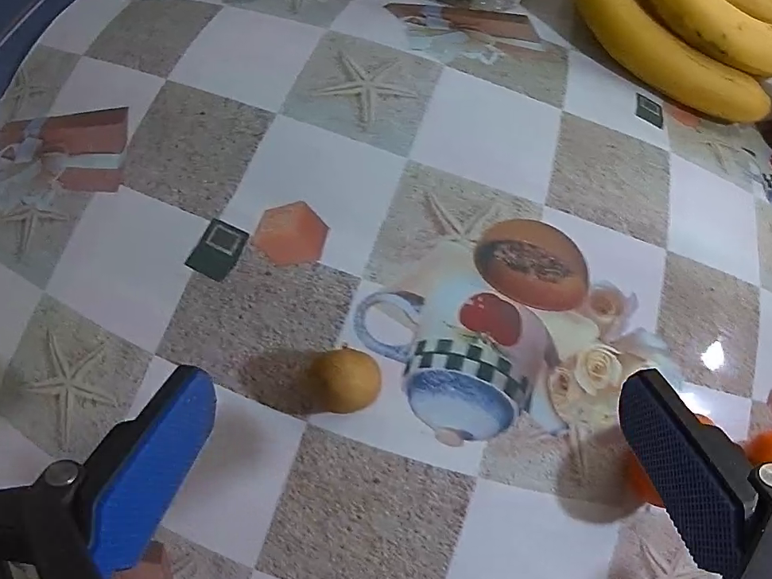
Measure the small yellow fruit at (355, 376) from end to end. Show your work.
Real span ≈ 2.3 cm
Opposite edges: (315, 390), (379, 369)
Span in the image = √((379 − 315)² + (390 − 369)²) = 67 px
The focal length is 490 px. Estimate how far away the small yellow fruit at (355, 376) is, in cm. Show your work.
Depth = focal length × real span / span in the image = 490 × 2.3 / 67 = 16.8 cm
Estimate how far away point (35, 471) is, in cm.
13.9
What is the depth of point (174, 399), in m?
0.091
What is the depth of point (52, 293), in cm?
17.5
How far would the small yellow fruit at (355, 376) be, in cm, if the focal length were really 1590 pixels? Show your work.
Depth = focal length × real span / span in the image = 1590 × 2.3 / 67 = 54.6 cm
